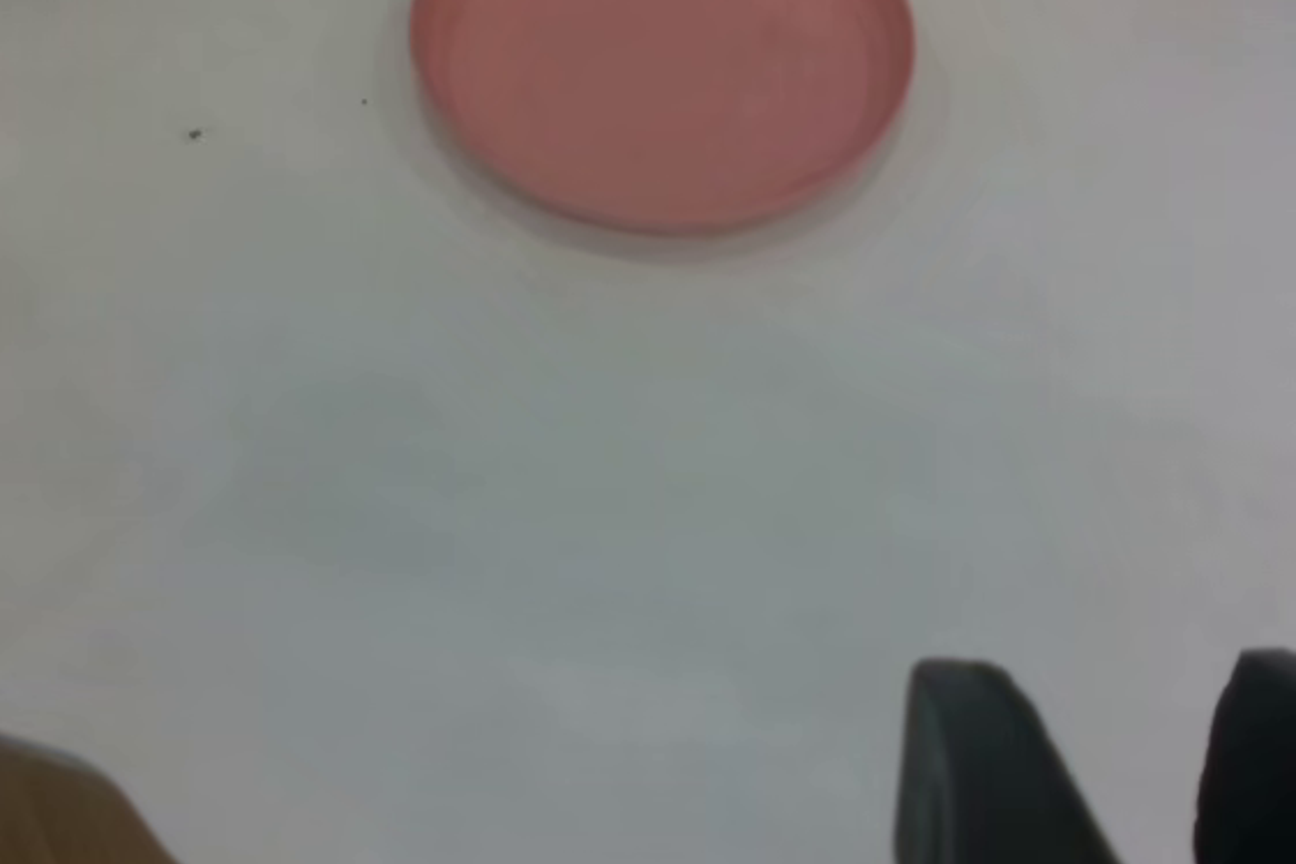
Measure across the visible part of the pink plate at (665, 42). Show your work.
Actual size ≈ 20.4 cm
Edge pixels: (411, 44), (914, 44)
Apparent size = 914 − 411 = 503 px
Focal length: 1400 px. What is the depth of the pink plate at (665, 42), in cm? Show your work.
Depth = focal length × actual size ÷ apparent size = 1400 × 20.4 ÷ 503 = 56.8 cm
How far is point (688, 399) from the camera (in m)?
0.499
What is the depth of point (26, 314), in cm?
51.5
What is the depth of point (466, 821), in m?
0.422
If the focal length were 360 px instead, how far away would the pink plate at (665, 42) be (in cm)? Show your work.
Depth = focal length × actual size ÷ apparent size = 360 × 20.4 ÷ 503 = 14.6 cm
